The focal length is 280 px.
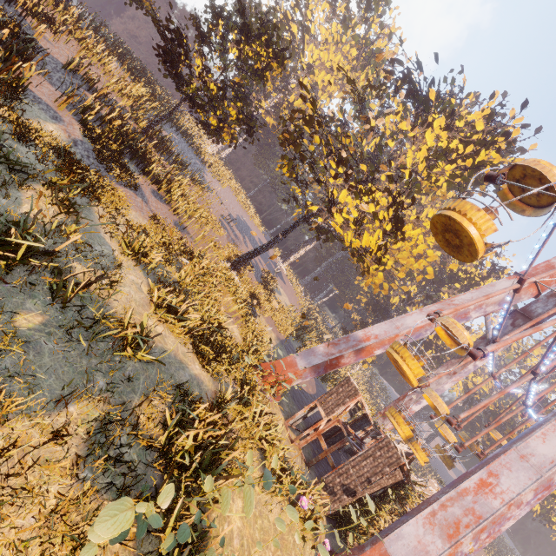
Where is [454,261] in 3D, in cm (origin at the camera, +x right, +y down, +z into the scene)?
(2484, -226, 3906)

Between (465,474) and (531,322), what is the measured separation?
368 inches

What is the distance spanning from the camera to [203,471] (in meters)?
6.71

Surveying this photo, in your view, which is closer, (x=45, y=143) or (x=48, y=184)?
(x=48, y=184)

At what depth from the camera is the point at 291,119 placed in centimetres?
1623

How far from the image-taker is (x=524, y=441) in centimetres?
1042

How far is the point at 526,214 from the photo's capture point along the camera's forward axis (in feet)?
25.4

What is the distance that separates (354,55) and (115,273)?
53.0 metres

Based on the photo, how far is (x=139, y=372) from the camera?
7348mm

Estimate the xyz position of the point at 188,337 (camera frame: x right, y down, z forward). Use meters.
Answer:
(-3.11, 2.06, 9.62)

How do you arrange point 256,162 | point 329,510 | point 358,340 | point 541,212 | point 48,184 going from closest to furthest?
point 541,212, point 48,184, point 329,510, point 358,340, point 256,162

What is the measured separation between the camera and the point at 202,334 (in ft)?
37.1

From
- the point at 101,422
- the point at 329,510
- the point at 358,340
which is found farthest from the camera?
the point at 358,340

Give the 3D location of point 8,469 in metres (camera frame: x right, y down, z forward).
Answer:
(-3.80, 2.70, 3.92)

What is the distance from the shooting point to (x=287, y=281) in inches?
1732

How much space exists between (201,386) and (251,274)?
17.5 metres

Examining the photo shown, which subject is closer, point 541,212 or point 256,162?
point 541,212

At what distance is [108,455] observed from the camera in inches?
207

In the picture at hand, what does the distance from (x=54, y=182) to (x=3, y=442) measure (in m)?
7.45

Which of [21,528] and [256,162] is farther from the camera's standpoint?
[256,162]

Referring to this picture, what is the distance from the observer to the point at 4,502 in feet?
12.0

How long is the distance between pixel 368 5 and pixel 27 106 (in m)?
48.4

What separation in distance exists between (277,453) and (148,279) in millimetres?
7850
